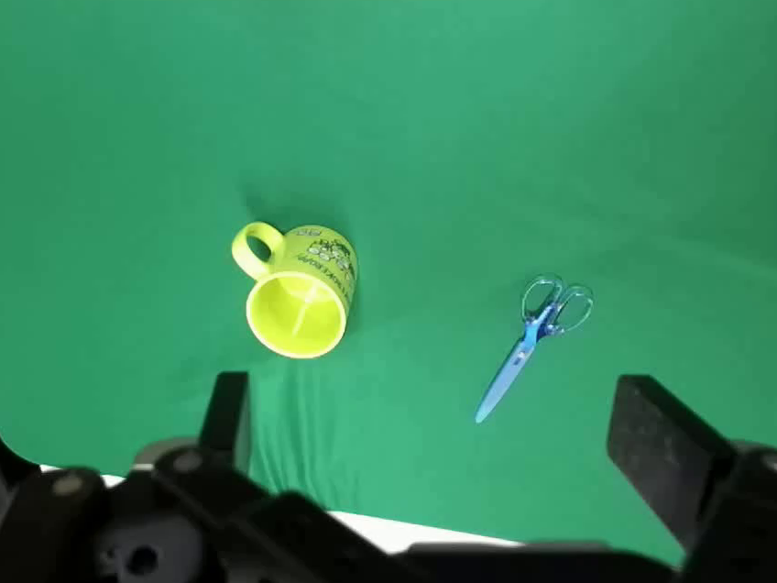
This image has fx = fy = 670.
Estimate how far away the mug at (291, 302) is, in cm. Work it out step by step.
Physical size: about 12.0 cm
Endpoints: (288, 356), (296, 227)
Size in the image = sqrt((296 - 288)^2 + (356 - 227)^2) = 129 px
Distance from the camera = focal length * physical size / size in the image = 670 * 12.0 / 129 = 62.3 cm
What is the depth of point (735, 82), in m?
0.51
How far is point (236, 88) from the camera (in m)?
0.58
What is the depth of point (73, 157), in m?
0.64
